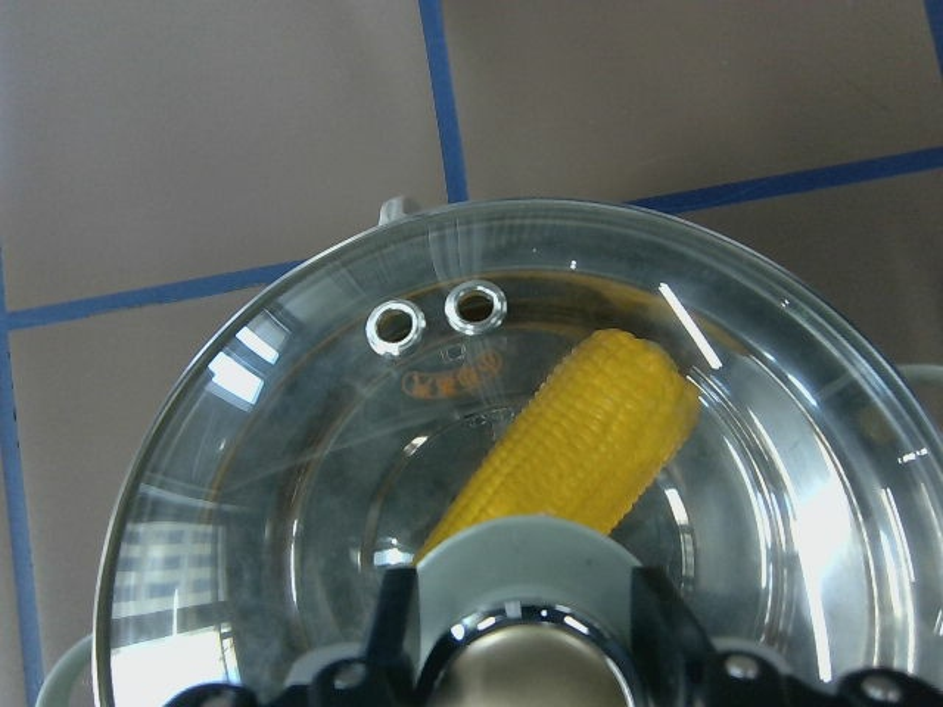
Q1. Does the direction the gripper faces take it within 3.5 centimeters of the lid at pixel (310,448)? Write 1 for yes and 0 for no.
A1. 0

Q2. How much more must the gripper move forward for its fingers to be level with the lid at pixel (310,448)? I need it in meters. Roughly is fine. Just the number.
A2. 0.08

